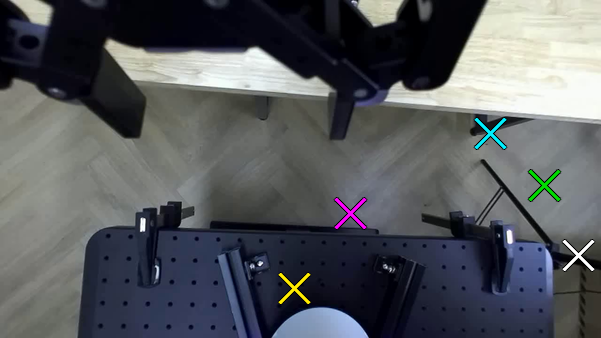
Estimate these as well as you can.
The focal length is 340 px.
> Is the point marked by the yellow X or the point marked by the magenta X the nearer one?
In the comparison between the point marked by the yellow X and the point marked by the magenta X, the closer to the camera is the point marked by the yellow X.
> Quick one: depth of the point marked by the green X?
By my estimate, the point marked by the green X is 1.35 meters from the camera.
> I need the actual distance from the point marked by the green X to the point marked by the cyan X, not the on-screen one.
The segment joining the point marked by the green X and the point marked by the cyan X has a length of 0.29 meters.
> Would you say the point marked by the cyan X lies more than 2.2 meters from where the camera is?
No
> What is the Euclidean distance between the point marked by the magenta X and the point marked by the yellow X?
Going straight from the point marked by the magenta X to the point marked by the yellow X covers 0.75 meters.
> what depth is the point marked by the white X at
Relative to the camera, the point marked by the white X sits at a depth of 1.34 meters.
